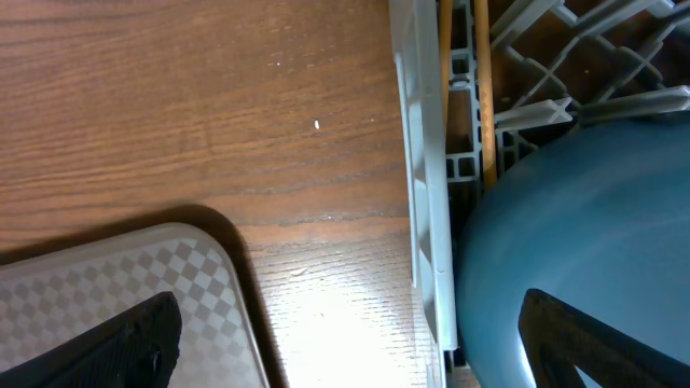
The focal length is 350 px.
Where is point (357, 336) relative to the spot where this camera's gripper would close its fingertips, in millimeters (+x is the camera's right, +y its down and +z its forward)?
(12, 78, 178)

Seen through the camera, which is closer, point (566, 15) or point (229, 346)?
point (566, 15)

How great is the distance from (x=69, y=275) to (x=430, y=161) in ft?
1.047

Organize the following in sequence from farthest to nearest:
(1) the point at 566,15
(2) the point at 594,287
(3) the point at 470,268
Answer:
1. (1) the point at 566,15
2. (3) the point at 470,268
3. (2) the point at 594,287

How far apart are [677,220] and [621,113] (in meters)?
0.093

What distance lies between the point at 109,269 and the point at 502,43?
34.6 cm

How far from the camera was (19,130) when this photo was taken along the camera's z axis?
0.290 metres

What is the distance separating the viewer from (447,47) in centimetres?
21.5

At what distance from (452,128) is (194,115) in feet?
0.631

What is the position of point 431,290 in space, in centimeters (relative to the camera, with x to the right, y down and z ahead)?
(4.4, 4.8, 16.9)

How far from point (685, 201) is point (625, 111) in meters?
0.090

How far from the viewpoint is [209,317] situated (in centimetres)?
28.4

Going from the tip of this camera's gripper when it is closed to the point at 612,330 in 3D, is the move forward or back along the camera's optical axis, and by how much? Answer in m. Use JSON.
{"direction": "back", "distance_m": 0.025}

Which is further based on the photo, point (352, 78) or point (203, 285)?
point (203, 285)

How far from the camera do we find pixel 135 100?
10.81 inches

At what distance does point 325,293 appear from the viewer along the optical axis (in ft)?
0.892

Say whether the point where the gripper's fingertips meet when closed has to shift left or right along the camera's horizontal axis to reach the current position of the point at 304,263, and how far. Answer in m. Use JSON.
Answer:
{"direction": "left", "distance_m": 0.029}

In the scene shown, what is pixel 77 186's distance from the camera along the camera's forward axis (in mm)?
290

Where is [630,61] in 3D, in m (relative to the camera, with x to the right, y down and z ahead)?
(0.171, -0.077, 0.205)

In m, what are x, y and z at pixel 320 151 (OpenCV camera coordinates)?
(-0.016, -0.030, 0.260)

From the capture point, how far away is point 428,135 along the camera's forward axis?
14.9 cm

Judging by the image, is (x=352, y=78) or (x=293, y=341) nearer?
(x=352, y=78)

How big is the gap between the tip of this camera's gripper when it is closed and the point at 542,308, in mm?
51

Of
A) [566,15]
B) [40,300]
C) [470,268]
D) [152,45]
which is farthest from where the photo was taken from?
[40,300]

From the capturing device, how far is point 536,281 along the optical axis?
0.505ft

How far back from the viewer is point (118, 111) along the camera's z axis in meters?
0.277
